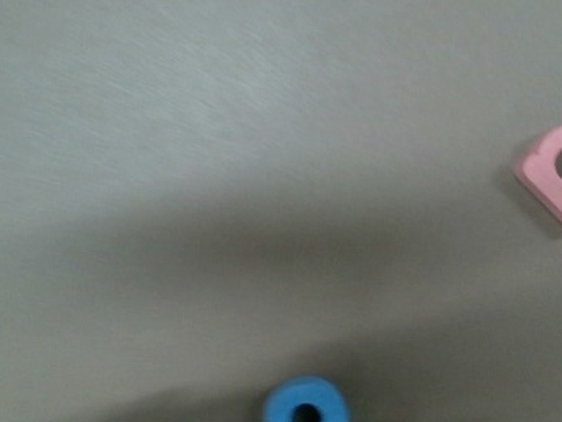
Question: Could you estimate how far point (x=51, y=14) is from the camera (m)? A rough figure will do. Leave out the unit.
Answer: 0.18

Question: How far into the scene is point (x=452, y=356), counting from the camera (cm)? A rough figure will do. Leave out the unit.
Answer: 19

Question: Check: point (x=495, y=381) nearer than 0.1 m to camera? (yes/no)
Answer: no

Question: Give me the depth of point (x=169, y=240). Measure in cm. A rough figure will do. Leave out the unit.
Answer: 19

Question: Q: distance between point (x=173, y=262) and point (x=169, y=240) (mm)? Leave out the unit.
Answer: 7

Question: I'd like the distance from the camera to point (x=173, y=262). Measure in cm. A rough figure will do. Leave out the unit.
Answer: 19

